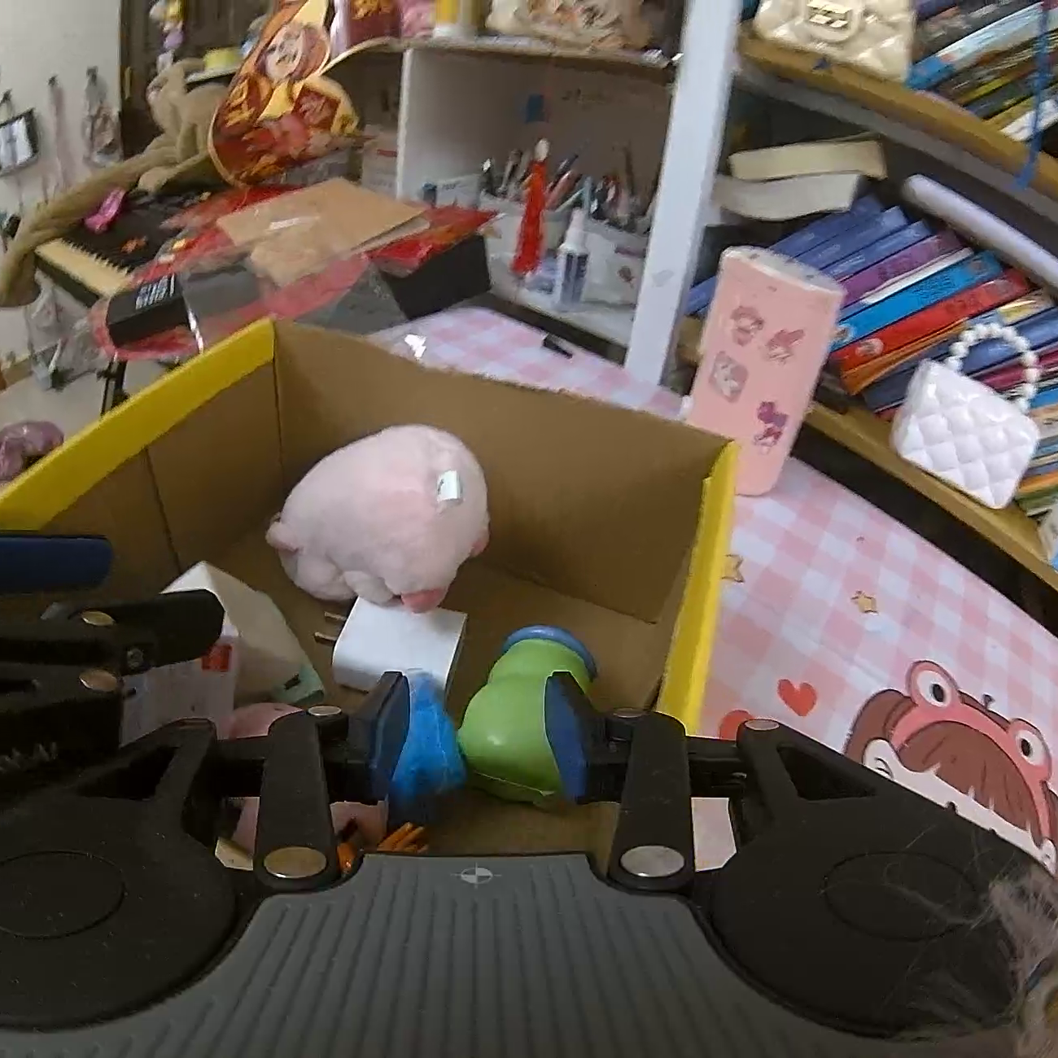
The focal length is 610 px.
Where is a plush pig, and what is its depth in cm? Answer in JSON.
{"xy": [383, 508], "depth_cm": 23.9}
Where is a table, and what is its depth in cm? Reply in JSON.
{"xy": [859, 618], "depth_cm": 32.9}
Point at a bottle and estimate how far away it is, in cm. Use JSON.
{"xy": [522, 717], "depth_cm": 22.0}
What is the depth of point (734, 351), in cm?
35.6
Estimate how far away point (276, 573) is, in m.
0.318
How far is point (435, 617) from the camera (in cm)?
26.8
